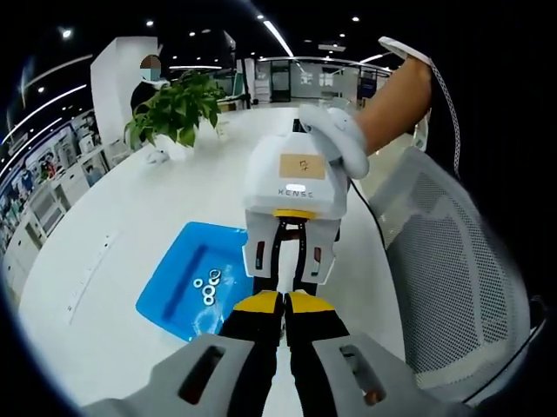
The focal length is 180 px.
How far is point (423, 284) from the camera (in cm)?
20.5
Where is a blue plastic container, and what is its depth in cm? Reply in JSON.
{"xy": [169, 301], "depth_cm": 20.3}
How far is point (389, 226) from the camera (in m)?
0.349
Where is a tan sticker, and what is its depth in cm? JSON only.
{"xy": [297, 165], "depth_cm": 10.1}
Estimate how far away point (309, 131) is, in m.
0.118
